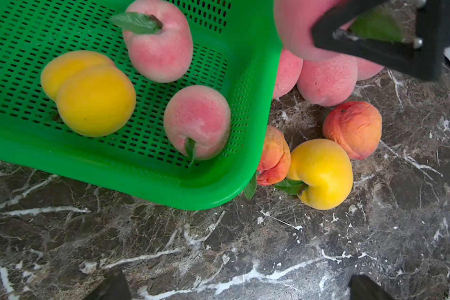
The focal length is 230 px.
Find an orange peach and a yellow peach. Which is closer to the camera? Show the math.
Orange peach: pixel (353, 129), depth ≈ 29.9 cm
Yellow peach: pixel (320, 178), depth ≈ 26.6 cm
Comparison: 26.6 < 29.9
Closer: yellow peach
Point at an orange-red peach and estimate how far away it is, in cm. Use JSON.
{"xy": [274, 157], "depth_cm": 25.9}
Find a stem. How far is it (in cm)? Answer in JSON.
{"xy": [157, 21], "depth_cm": 24.3}
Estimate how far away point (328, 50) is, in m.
0.16
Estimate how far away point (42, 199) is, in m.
0.25
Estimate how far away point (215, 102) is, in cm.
23.8
